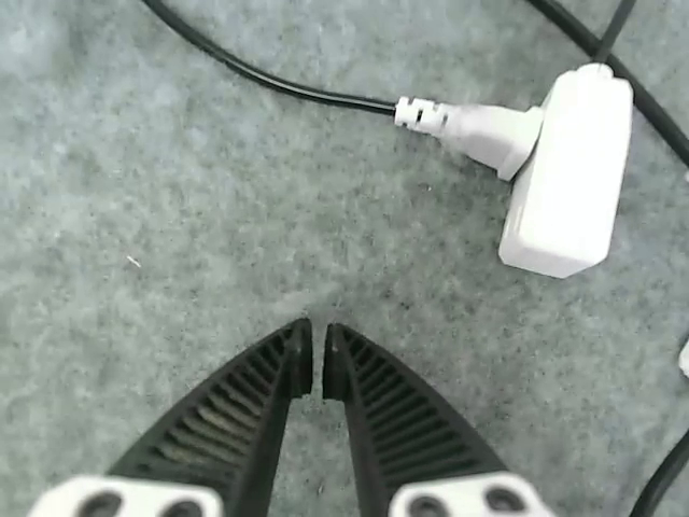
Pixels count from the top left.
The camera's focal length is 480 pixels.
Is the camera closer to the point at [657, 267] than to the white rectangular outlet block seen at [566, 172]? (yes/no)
No.
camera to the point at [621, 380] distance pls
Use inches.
5.8 inches.
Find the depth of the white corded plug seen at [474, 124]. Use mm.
130 millimetres.
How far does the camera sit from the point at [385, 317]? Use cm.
14.1 centimetres.
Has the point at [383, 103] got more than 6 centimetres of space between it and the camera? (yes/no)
Yes.
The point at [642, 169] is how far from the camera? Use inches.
6.1 inches.
